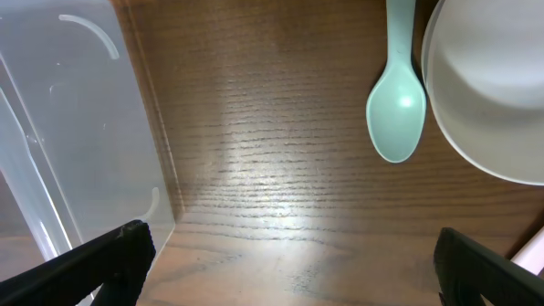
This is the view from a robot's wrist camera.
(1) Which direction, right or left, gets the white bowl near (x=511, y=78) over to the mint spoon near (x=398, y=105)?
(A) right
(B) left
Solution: (B)
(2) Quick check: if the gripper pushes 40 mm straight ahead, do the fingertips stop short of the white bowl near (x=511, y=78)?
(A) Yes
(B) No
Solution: (A)
